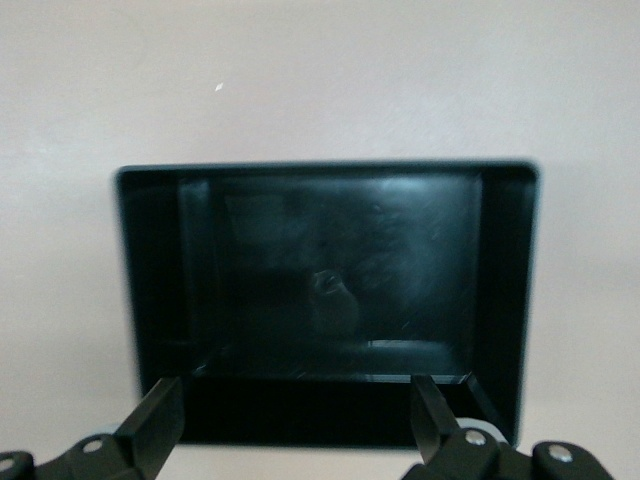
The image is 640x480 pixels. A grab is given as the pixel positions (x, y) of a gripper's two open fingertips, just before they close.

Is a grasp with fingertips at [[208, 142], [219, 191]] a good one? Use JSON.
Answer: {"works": true}

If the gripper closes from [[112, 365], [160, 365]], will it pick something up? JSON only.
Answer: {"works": false, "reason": "off_balance"}

